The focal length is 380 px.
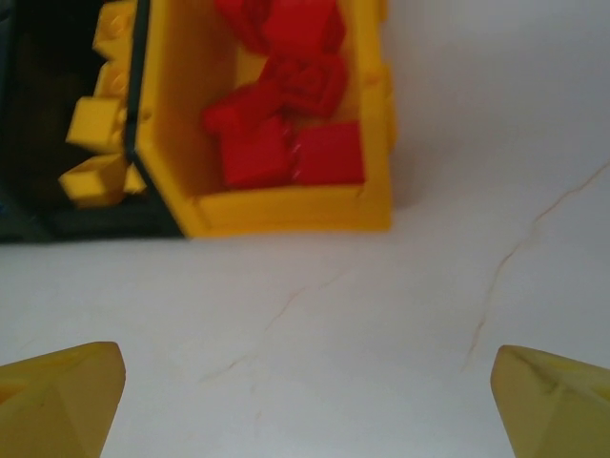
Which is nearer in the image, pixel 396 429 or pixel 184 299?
pixel 396 429

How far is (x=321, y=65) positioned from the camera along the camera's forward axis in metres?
0.225

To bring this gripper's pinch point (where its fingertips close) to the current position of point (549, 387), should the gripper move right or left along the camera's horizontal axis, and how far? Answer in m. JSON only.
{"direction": "right", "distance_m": 0.048}

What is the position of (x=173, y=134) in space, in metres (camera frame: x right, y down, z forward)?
(-0.069, -0.051, 0.199)

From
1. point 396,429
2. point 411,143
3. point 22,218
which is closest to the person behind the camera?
point 396,429

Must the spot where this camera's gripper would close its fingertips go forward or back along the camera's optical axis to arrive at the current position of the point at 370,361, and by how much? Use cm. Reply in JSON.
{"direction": "forward", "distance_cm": 11.5}

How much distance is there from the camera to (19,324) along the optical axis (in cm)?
29.8

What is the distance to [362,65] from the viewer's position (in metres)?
0.158

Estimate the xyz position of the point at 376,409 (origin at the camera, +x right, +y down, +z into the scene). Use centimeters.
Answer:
(4.0, 9.9, 20.4)

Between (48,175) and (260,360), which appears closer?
(260,360)

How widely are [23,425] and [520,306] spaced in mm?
204

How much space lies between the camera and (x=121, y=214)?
0.749 ft

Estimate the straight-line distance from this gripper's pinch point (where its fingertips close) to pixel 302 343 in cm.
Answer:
13.4

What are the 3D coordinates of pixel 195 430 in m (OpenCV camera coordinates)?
(-0.068, 0.128, 0.235)

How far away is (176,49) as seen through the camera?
20.4cm

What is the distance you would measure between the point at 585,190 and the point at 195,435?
0.264 m

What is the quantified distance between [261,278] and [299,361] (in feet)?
0.183

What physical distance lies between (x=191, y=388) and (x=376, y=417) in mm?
118

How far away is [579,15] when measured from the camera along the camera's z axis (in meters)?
0.206

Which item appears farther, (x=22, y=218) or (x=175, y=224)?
(x=22, y=218)

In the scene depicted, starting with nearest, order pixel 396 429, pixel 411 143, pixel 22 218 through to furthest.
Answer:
pixel 396 429, pixel 411 143, pixel 22 218

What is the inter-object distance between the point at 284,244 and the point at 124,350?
139 mm

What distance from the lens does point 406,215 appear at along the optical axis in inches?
8.53

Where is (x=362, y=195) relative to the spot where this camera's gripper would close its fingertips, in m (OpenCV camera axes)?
(0.027, -0.050, 0.086)

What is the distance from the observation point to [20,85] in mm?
244

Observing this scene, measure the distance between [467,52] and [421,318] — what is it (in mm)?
159

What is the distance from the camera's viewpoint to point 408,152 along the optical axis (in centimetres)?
22.3
